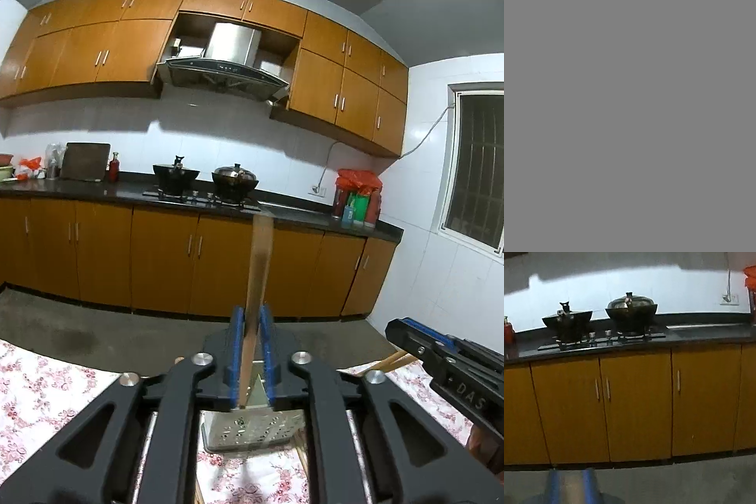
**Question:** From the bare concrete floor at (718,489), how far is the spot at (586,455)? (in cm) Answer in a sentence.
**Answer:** The distance of the bare concrete floor at (718,489) from the spot at (586,455) is about 82 centimetres.

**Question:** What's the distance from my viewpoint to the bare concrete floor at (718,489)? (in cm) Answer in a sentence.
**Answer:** Relative to the camera, the bare concrete floor at (718,489) sits at a depth of 129 centimetres.

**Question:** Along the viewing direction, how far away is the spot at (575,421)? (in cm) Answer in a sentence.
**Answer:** The z-distance from the camera to the spot at (575,421) is 143 centimetres.

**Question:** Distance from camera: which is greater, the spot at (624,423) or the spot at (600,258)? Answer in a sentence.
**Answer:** Given the spot at (624,423) and the spot at (600,258), the farther one from the lens is the spot at (600,258).

